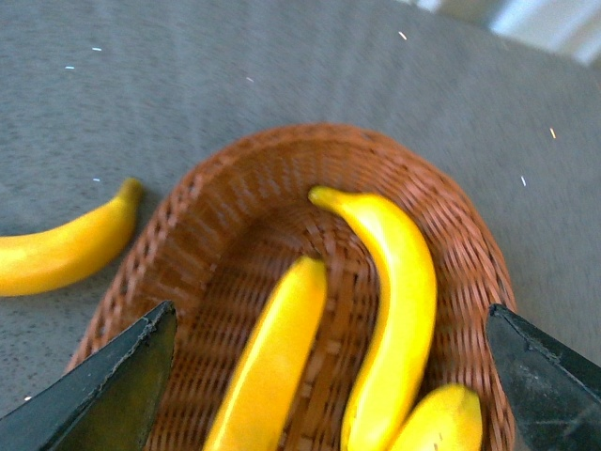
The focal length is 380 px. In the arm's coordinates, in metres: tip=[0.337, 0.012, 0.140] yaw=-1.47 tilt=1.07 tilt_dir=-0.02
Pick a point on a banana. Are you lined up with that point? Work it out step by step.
Banana: pixel (47, 260)
Going straight down, the gripper lands at: (259, 386)
Error right in the image ≈ -0.141 m
Error up in the image ≈ 0.073 m
Image right, in the arm's axes = (cos(yaw), sin(yaw)) = (cos(-1.47), sin(-1.47)) = (0.101, -0.995)
Image up, in the arm's axes = (-sin(yaw), cos(yaw)) = (0.995, 0.101)
Move = error right × image right + error up × image up = -0.141 × (0.101, -0.995) + 0.073 × (0.995, 0.101) = (0.058, 0.148) m
New position = tip + move = (0.337, 0.012) + (0.058, 0.148) = (0.395, 0.160) m
Length of the move = √(0.058² + 0.148²) = 0.159 m
Lined up (within 0.02 m)? 0.159 ≥ 0.02, so no
